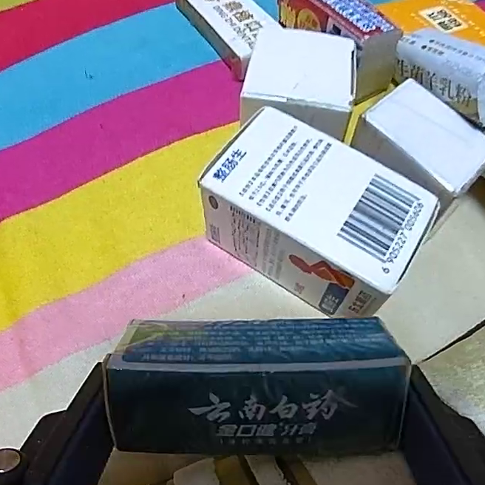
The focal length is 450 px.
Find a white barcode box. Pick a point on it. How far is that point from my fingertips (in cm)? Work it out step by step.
Where the fingertips would meet: pixel (252, 363), depth ≈ 13.1 cm
White barcode box: pixel (330, 223), depth ≈ 12.7 cm
Ahead = object depth − fingertip depth = 12.7 − 13.1 = -0.4 cm
Right of the fingertips ≈ 2.2 cm
Down from the fingertips ≈ -4.1 cm
Total distance = √(ahead² + right² + down²) = √((-0.4)² + 2.2² + (-4.1)²) = 4.7 cm
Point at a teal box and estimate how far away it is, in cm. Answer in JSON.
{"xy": [310, 387], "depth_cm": 9.2}
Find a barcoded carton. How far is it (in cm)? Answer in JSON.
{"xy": [228, 20], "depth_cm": 20.4}
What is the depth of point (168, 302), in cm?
15.7
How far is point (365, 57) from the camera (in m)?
0.170
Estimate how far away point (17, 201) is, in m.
0.174
